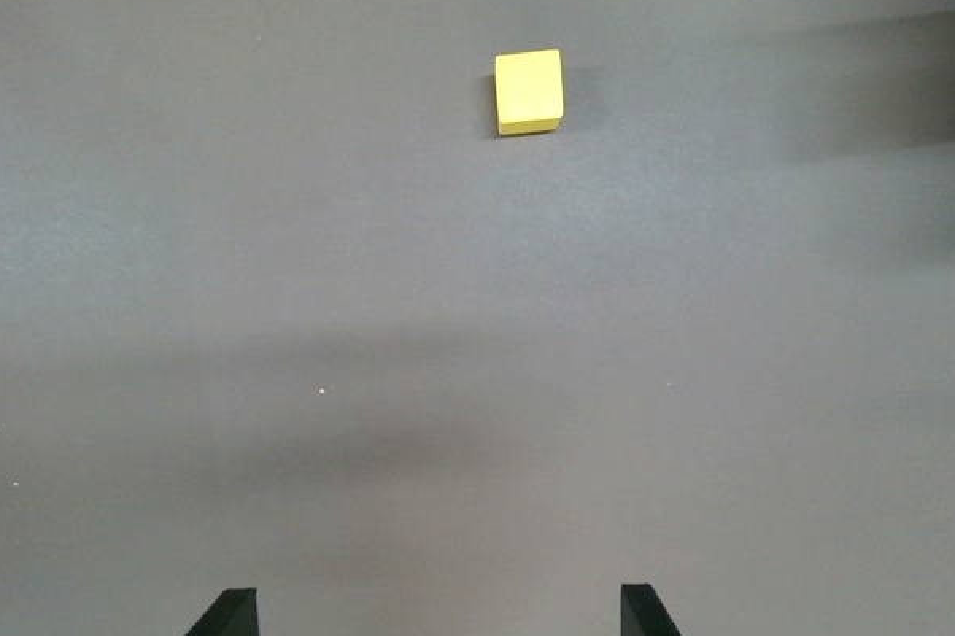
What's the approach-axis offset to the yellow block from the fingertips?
approx. 0.328 m

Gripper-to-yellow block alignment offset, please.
0.050 m right / 0.247 m up

